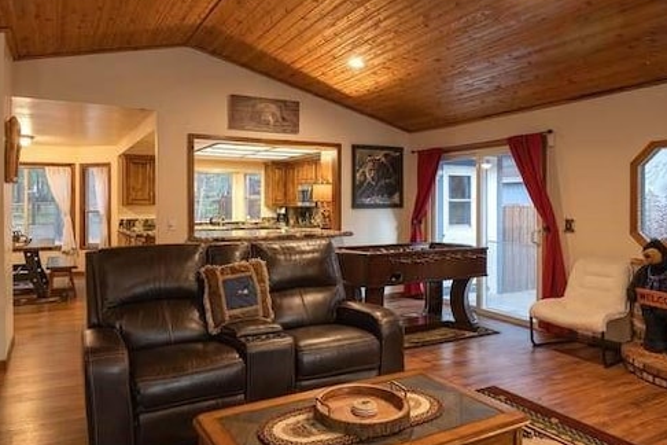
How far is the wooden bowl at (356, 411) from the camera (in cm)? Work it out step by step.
Opposite edges: (314, 415), (410, 409)
Actual size ≈ 38.9 cm
Apparent size = √((410 - 314)² + (415 - 409)²) = 96 px
Focal length ≈ 500 px
Distance = focal length · actual size / apparent size = 500 · 38.9 / 96 = 202.6 cm
